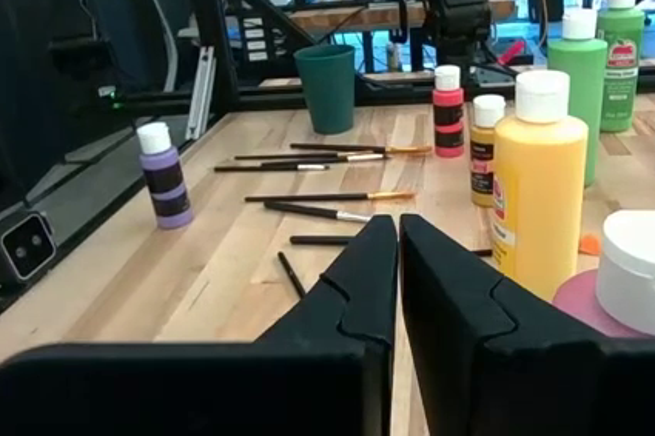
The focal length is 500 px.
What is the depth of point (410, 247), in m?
0.091
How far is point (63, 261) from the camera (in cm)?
44.5
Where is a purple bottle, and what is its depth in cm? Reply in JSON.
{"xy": [161, 156], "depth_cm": 45.7}
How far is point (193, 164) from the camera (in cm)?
62.6
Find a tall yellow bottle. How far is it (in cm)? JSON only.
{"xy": [540, 136], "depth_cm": 25.9}
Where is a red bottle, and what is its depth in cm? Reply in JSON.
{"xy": [447, 94], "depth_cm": 54.6}
